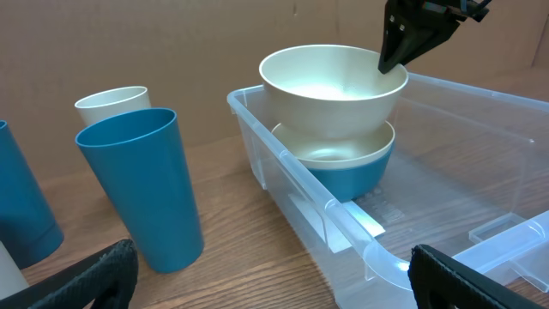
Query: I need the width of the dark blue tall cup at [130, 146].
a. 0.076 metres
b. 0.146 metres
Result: a
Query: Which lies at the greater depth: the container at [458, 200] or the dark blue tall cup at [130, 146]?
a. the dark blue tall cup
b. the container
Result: b
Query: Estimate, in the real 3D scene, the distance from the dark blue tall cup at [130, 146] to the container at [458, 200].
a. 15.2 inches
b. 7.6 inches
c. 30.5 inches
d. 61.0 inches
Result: a
